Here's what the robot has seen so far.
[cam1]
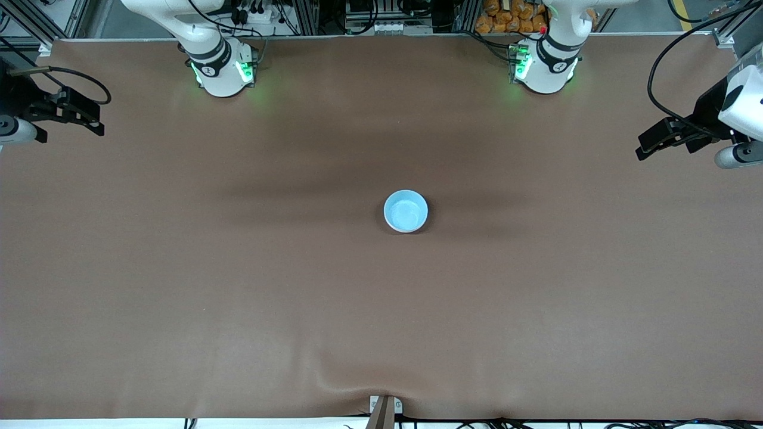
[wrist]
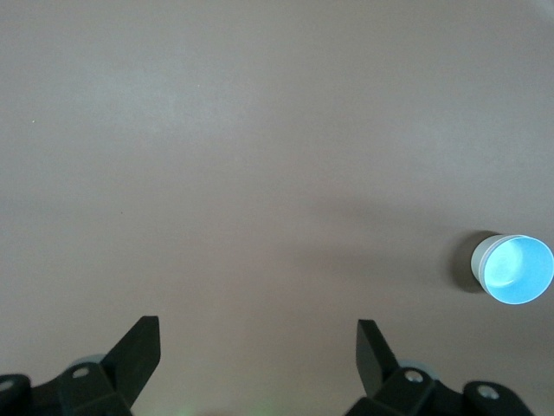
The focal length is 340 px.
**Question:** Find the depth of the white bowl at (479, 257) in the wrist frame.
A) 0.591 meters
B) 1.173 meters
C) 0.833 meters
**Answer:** A) 0.591 meters

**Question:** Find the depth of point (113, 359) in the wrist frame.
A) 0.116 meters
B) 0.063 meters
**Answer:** A) 0.116 meters

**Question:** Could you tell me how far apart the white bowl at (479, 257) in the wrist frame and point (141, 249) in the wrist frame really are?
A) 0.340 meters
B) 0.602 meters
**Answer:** B) 0.602 meters

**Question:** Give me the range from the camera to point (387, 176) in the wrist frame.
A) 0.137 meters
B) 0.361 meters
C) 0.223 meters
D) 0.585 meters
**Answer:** D) 0.585 meters

